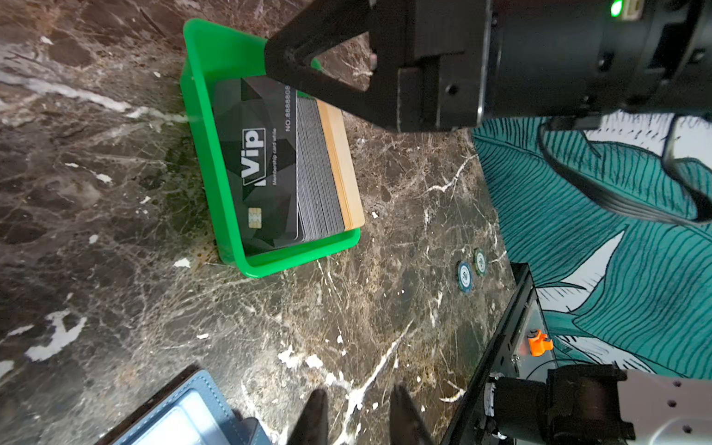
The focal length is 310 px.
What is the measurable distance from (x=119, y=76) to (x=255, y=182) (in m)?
0.088

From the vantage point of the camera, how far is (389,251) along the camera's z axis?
0.313 m

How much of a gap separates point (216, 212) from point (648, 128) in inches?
23.43

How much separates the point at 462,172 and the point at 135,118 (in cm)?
41.6

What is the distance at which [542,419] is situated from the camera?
33.5 centimetres

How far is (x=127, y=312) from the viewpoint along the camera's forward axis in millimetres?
153

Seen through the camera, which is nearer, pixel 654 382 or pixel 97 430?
pixel 97 430

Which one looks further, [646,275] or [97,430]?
[646,275]

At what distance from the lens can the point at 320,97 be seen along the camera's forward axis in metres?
0.147

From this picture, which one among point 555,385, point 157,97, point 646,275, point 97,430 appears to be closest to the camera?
point 97,430

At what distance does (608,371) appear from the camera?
1.009 feet

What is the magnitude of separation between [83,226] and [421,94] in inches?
6.37

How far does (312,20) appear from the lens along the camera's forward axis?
0.449 ft

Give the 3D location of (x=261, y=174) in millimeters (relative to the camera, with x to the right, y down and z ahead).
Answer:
(-53, -25, 176)

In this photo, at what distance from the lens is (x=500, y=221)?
62.9cm

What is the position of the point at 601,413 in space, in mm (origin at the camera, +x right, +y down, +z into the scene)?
(229, 167, 288)

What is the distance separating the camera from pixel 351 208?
21.0 cm

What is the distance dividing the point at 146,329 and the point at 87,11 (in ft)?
0.517

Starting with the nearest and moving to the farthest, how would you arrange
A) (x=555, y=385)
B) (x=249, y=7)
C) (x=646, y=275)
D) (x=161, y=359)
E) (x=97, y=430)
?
(x=97, y=430)
(x=161, y=359)
(x=249, y=7)
(x=555, y=385)
(x=646, y=275)

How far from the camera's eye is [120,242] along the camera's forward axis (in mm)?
156

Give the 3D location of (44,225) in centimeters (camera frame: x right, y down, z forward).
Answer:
(-13.8, 0.1, 13.7)

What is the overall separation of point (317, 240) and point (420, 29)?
5.25 inches

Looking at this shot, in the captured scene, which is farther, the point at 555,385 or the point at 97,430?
the point at 555,385
